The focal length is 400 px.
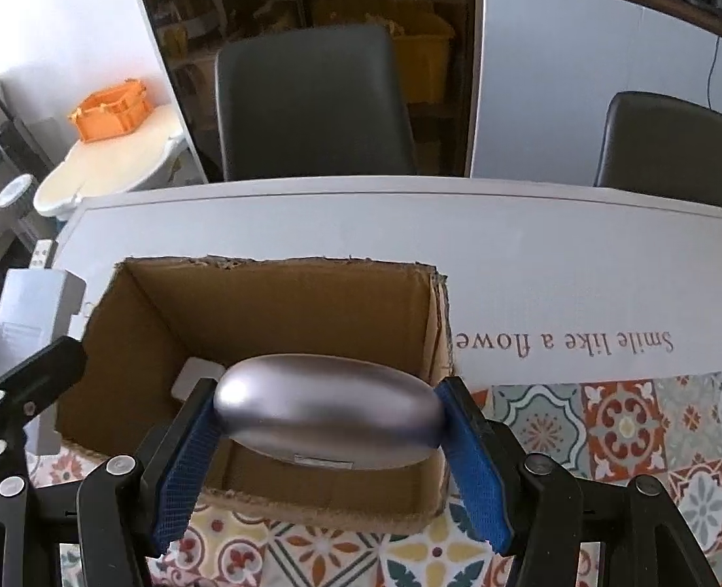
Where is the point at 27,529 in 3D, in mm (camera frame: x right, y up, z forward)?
(-63, -47, 47)

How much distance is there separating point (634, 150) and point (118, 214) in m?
0.795

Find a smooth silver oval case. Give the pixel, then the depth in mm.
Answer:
(330,415), 95 mm

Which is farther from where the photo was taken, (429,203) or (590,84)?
(590,84)

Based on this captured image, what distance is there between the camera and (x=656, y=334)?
36.0 centimetres

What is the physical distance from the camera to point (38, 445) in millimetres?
109

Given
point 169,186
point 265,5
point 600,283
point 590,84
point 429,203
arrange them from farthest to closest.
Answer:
point 169,186, point 265,5, point 590,84, point 429,203, point 600,283

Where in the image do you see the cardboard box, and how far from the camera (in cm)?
[271, 303], 28.0 cm

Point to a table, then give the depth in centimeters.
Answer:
(585, 258), 43.0 centimeters

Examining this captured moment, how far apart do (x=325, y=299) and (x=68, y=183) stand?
132.0 centimetres

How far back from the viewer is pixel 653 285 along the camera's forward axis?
0.398 metres

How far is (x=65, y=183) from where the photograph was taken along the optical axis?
1.081 m

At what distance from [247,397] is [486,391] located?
0.295 m

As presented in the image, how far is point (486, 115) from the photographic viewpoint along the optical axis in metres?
0.879

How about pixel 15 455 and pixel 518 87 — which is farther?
pixel 518 87

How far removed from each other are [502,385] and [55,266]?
0.625 meters

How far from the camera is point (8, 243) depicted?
1.443 metres

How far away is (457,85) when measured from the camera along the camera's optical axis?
1.011 m

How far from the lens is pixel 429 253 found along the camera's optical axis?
45.0cm

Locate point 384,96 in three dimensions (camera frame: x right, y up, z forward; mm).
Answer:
(53, 389, 734)
